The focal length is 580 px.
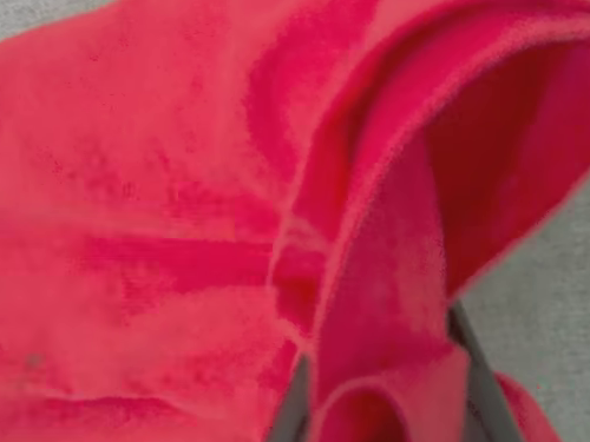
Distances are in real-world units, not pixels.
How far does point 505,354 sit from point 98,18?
0.444ft

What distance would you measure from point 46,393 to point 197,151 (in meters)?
0.09

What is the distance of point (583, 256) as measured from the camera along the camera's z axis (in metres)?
0.12

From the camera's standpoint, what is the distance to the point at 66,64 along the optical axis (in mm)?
163

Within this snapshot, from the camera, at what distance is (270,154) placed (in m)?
0.14

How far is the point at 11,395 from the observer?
0.624ft

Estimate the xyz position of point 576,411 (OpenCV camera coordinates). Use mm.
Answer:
(67, 46, 130)

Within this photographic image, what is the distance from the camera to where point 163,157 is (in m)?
0.15

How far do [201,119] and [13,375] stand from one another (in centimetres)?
9.9

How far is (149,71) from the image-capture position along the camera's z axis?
15.5 cm

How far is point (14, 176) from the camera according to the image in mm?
169

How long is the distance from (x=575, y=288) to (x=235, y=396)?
0.09 meters

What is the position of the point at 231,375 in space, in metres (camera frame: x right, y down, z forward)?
(-0.016, 0.039, 0.150)

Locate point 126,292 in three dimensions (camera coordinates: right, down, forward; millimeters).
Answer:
(-45, 20, 165)

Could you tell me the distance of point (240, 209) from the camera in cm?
14.5

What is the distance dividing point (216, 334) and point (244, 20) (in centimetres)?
7.7

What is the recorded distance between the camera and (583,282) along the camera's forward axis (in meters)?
0.13
